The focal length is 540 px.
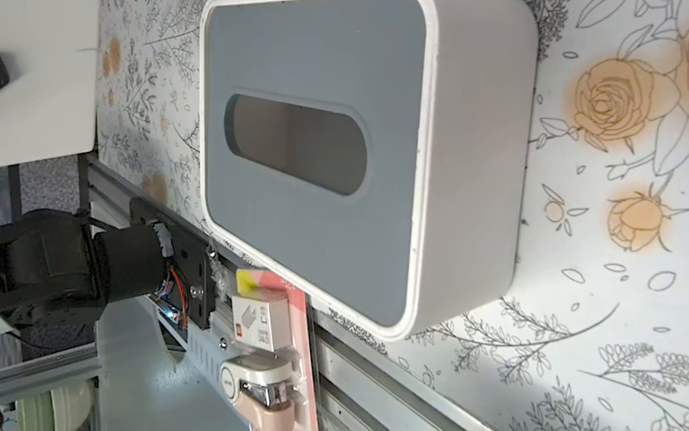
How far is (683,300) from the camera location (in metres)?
0.179

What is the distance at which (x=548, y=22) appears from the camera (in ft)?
0.652

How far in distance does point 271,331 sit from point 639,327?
0.743ft

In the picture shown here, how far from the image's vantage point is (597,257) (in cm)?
19.8

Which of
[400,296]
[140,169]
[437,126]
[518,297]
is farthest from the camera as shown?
[140,169]

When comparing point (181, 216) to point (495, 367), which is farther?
point (181, 216)

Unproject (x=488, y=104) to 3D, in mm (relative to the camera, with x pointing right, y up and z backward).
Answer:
(51, 37, -189)

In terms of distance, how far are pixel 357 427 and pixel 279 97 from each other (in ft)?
0.634

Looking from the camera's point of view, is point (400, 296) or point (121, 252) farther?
point (121, 252)

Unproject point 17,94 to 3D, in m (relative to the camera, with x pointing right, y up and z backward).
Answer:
(-0.158, 0.055, -0.254)

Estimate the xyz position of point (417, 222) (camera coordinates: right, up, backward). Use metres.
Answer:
(0.025, -0.002, -0.183)

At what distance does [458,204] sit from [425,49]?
5.3 cm

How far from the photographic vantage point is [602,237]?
19.6 cm

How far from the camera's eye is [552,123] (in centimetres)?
20.4

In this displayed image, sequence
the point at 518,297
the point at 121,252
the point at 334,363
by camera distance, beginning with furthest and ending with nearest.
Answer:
the point at 121,252, the point at 334,363, the point at 518,297

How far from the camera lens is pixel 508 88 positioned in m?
0.194

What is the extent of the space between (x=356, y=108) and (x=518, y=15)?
2.62 inches

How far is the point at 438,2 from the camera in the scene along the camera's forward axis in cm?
16.7

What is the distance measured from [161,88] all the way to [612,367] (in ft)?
1.457

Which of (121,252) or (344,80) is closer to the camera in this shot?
(344,80)

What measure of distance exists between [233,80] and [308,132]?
72 millimetres

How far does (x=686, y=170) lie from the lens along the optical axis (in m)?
0.172

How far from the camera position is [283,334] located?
0.360 metres
